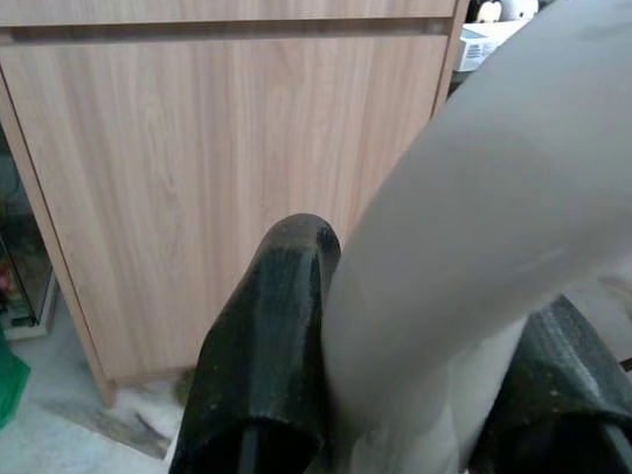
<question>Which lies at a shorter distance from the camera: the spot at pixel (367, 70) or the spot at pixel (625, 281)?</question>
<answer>spot at pixel (367, 70)</answer>
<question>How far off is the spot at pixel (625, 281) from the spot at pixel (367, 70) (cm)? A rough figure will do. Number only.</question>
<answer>105</answer>
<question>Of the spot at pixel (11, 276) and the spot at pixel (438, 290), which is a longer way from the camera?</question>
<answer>spot at pixel (11, 276)</answer>
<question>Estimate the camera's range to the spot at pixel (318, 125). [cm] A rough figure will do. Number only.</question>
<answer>64</answer>
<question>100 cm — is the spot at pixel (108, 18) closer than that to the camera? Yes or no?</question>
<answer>Yes</answer>
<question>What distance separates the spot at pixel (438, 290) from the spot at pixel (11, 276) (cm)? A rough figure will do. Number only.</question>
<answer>106</answer>
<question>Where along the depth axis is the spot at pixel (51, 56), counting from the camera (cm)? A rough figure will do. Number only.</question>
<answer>49</answer>
